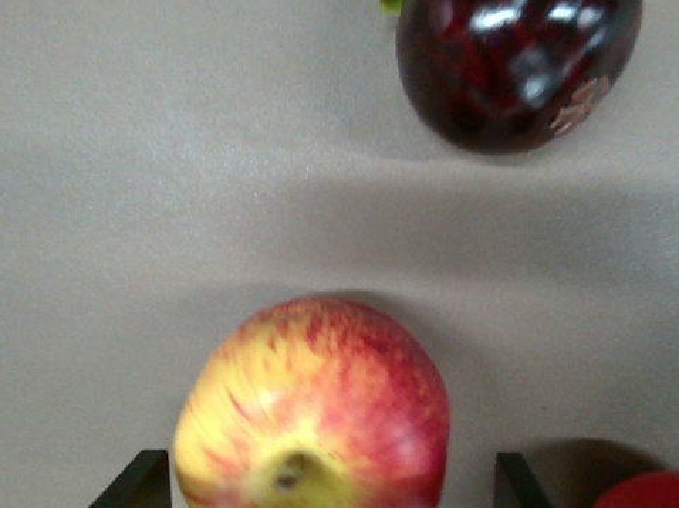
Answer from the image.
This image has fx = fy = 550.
If the gripper was sweeping rightward in the camera view to line up with the dark plum and stopped now, which describes its error, overshot or stopped short?
=> stopped short
To crop away whatever lies beyond the apple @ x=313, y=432, on the side opposite the dark plum, which edge of the image would you trim, left or right?
=> left
A horizontal line sweeps up the photo from the bottom edge. Which of the dark plum or the apple does it touch first?
=> the apple
